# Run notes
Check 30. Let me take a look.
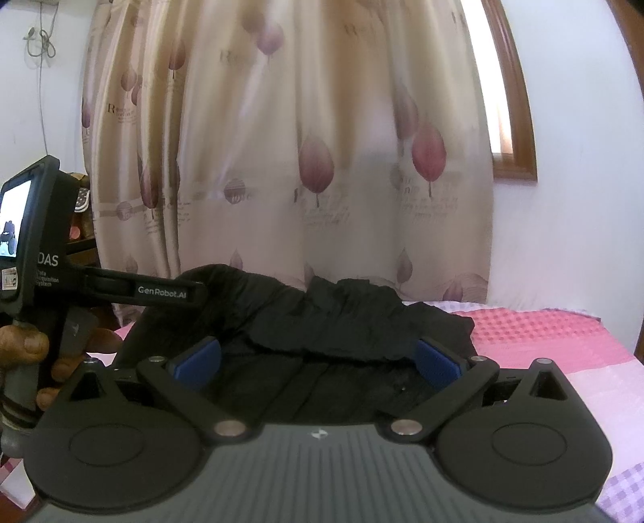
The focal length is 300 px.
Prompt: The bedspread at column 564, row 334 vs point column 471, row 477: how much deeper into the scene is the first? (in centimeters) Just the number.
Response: 46.0

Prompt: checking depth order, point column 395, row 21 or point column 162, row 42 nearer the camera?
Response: point column 395, row 21

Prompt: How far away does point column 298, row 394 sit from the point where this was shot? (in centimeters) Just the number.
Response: 41.6

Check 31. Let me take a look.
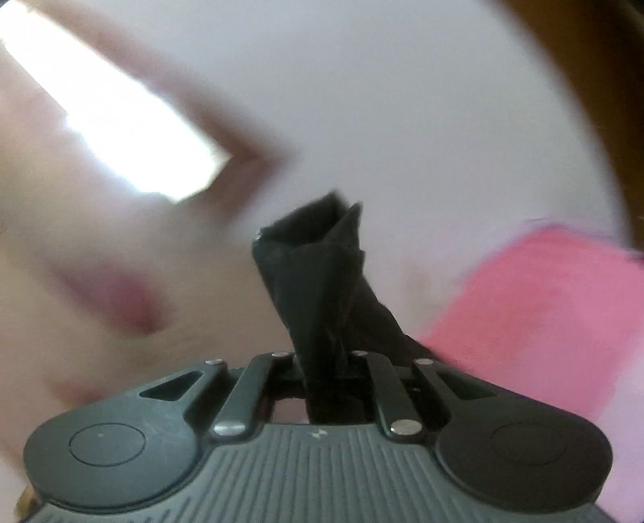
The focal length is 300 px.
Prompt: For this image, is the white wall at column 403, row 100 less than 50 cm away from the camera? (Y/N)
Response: Y.

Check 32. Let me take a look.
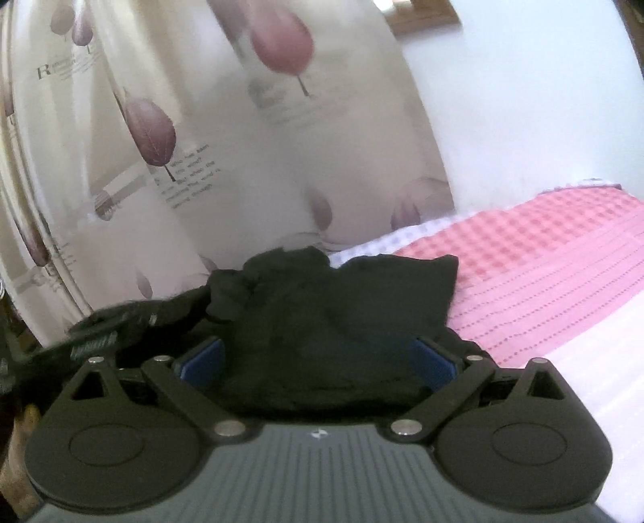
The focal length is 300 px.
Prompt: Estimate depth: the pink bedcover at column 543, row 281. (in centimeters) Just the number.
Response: 26.8

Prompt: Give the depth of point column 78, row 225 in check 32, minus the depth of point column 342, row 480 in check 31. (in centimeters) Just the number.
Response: 52.9

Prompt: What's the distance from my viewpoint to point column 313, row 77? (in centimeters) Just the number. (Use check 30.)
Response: 66.7

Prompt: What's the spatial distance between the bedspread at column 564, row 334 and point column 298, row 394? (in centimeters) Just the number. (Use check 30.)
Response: 57.8

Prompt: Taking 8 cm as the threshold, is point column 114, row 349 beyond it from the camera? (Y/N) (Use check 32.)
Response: Y.

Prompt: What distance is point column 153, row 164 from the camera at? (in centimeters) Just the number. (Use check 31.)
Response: 35.7

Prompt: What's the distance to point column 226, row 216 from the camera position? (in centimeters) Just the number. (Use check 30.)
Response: 90.4

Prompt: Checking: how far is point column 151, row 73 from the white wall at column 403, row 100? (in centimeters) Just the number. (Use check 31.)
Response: 35.9

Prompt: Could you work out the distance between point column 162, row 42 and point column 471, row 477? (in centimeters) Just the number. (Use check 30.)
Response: 131.0

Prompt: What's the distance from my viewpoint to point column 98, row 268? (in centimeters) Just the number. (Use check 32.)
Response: 63.1

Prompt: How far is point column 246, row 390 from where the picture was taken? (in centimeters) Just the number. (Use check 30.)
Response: 42.8

